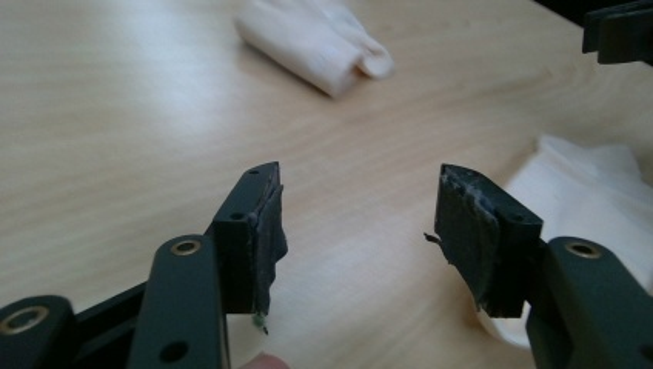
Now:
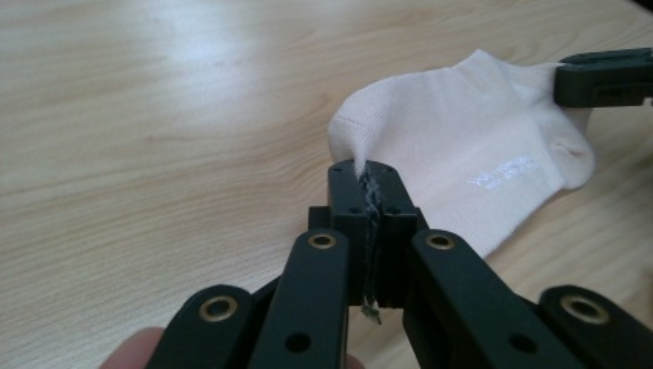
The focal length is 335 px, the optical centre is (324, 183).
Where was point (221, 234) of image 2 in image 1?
[232, 89]
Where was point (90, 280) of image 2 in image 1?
[145, 99]
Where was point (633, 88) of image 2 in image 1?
moved
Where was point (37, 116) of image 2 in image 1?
[98, 19]
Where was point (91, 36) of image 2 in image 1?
out of view
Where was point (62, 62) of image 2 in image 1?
out of view
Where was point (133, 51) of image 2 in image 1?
out of view
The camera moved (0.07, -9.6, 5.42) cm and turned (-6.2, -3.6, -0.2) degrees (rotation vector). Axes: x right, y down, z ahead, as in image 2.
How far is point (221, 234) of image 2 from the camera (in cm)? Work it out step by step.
Match in image 1: (232, 89)
Lens distortion: small
Without the rotation = (232, 89) rotated by (6.2, 3.6, 0.2) degrees = (252, 50)
Disparity in y = 50 - 234 = -184 px
Pixels from centre = 50 - 183 = -133 px
Depth = (focal length · move down - pixels from centre · move ahead) / disparity = (335 · (-9.6) - (-133) · 5.42) / (-184) = (-3216 - (-720.86)) / (-184) = -2495.14 / (-184) = 13.6 cm
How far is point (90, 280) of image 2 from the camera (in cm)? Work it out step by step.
Match in image 1: (145, 99)
Lens distortion: small
Without the rotation = (145, 99) rotated by (6.2, 3.6, 0.2) degrees = (166, 62)
Disparity in y = 62 - 280 = -218 px
Pixels from centre = 62 - 183 = -121 px
Depth = (focal length · move down - pixels from centre · move ahead) / disparity = (335 · (-9.6) - (-121) · 5.42) / (-218) = (-3216 - (-655.82)) / (-218) = -2560.18 / (-218) = 11.7 cm
